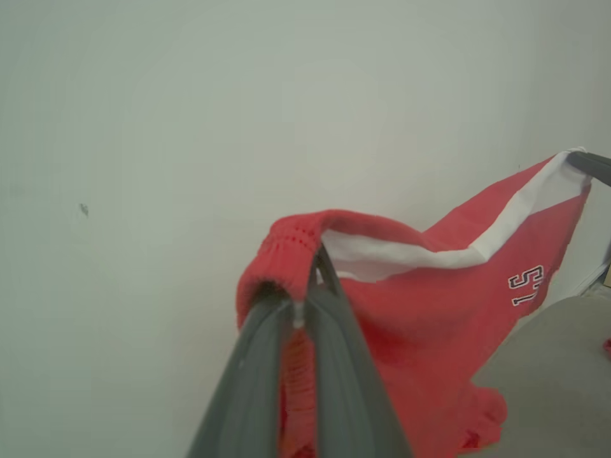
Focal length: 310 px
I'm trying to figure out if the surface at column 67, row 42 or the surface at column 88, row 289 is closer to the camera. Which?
the surface at column 67, row 42
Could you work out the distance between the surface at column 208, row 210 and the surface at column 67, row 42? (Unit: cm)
13.1cm
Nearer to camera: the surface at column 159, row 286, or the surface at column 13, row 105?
the surface at column 13, row 105
